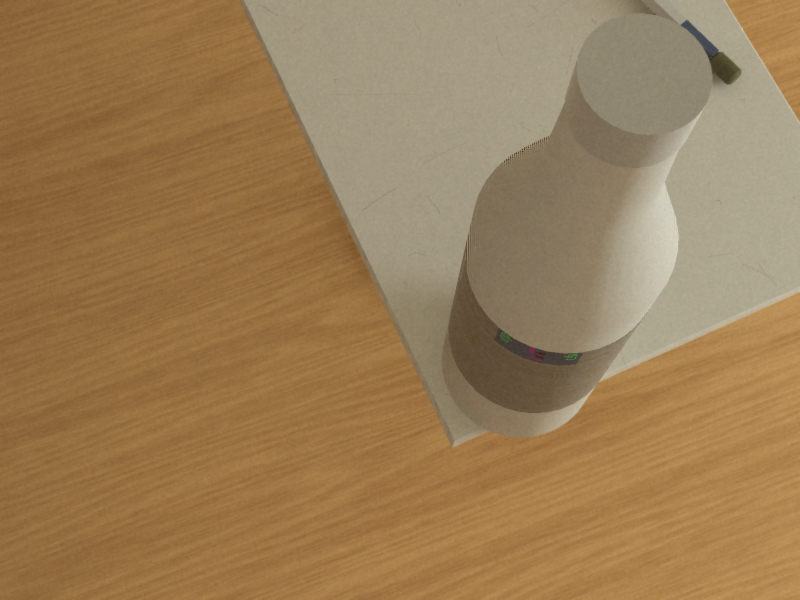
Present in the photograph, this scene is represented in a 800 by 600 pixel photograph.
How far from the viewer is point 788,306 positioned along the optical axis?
64.8 cm

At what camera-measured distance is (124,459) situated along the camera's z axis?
611mm

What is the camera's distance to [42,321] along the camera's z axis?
63.3 cm

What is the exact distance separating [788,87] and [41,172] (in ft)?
1.325

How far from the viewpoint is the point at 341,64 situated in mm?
535

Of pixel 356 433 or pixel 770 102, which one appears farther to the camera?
pixel 356 433

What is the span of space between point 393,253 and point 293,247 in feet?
0.495

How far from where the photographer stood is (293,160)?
2.183 ft

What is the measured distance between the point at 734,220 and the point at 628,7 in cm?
10.7

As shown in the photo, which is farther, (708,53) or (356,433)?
(356,433)

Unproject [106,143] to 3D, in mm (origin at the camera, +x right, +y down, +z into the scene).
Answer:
(-155, -83, 665)

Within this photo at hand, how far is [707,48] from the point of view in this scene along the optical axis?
0.534 meters

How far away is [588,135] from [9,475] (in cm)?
41.6

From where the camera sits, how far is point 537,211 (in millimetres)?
329

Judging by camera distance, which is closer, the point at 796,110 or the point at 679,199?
the point at 679,199

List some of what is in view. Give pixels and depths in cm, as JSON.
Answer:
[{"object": "bottle", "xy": [575, 232], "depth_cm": 32.4}]

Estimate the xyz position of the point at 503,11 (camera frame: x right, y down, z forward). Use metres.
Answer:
(0.045, -0.125, 0.546)

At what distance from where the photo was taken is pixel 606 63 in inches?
10.91
